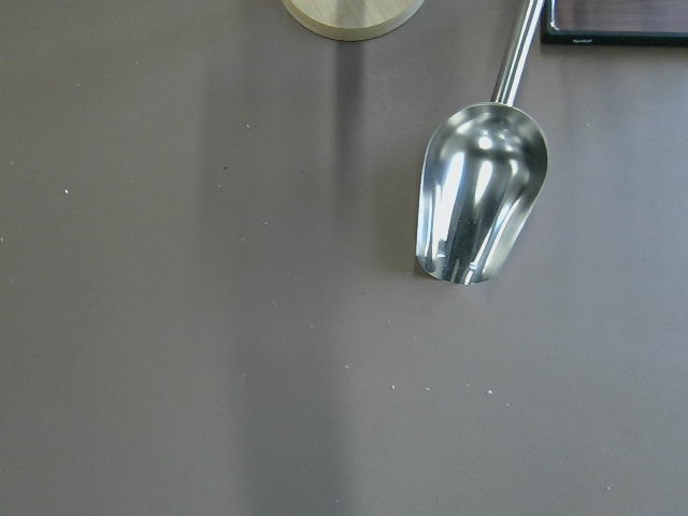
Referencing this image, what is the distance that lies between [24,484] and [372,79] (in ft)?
1.56

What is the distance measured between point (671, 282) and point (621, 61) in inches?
7.74

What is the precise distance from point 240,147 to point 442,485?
0.34 metres

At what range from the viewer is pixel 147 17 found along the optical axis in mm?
468

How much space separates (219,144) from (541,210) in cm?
29.1

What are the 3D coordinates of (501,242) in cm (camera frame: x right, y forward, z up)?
(12.8, 40.9, 1.2)

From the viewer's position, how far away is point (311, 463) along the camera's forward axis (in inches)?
16.65

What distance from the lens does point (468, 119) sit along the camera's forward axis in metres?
0.40

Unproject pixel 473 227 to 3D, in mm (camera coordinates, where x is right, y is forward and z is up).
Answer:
(106, 412, 24)

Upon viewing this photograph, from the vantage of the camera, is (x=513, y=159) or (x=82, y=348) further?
(x=82, y=348)

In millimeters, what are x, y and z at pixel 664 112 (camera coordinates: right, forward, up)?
(277, 430, 125)

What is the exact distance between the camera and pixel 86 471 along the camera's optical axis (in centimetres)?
43.4

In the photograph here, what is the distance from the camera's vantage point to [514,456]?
413 mm

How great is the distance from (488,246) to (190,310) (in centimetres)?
26.3

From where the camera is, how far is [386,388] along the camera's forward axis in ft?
1.39

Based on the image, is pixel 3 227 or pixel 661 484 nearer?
pixel 661 484

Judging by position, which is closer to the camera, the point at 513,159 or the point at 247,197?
the point at 513,159

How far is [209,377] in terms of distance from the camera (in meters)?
0.43

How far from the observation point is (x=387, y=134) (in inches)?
17.46

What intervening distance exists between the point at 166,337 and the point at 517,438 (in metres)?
0.31

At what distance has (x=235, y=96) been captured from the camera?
0.46 meters
